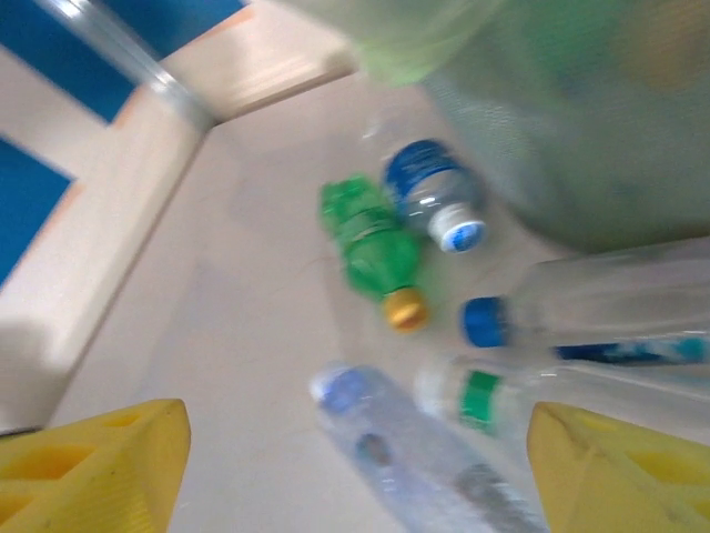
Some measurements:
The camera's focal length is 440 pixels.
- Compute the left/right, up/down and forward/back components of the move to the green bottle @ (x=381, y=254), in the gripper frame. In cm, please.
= right by 1.6, down by 6.0, forward by 21.3
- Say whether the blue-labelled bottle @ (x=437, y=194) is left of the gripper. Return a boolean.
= false
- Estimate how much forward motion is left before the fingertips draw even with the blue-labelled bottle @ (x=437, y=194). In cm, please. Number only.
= 23.2
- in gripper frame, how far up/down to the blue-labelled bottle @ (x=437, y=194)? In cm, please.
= down by 2.2
